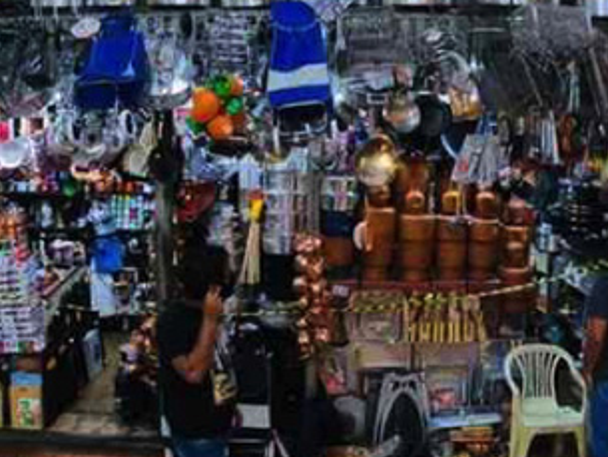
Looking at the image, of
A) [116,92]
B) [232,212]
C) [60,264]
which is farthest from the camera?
[60,264]

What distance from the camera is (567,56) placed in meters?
6.39

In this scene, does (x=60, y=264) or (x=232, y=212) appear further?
(x=60, y=264)

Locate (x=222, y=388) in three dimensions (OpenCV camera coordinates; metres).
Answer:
(-0.40, 0.79, 4.36)

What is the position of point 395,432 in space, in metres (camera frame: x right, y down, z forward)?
(0.64, 1.42, 6.21)

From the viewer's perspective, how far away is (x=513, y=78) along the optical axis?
6332mm

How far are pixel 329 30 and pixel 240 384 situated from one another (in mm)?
2495

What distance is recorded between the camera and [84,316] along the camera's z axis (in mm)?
8593

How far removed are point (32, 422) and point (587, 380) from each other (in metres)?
4.03

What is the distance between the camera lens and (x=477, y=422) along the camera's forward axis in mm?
6214

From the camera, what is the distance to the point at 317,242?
620 centimetres

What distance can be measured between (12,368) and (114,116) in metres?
2.09

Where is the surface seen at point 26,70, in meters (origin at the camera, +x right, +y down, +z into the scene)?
(-2.00, -1.13, 6.51)

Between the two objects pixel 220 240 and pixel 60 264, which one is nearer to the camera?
pixel 220 240

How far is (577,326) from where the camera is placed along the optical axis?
688cm

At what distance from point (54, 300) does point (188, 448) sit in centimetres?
314

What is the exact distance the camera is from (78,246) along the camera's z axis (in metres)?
9.57

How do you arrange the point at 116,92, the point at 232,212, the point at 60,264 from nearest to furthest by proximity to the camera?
the point at 116,92 < the point at 232,212 < the point at 60,264

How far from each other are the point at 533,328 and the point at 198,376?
10.8 feet

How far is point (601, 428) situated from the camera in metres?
5.51

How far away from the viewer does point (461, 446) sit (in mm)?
6192

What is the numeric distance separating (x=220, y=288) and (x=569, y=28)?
11.0ft

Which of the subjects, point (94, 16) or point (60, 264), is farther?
point (60, 264)
